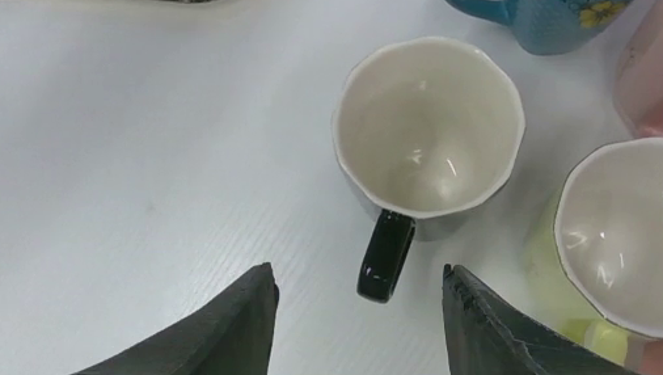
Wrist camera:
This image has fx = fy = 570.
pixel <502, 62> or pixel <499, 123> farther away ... pixel <502, 62>
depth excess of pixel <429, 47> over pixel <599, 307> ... 0.04 m
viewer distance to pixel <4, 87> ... 0.41 m
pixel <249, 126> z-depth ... 0.38 m
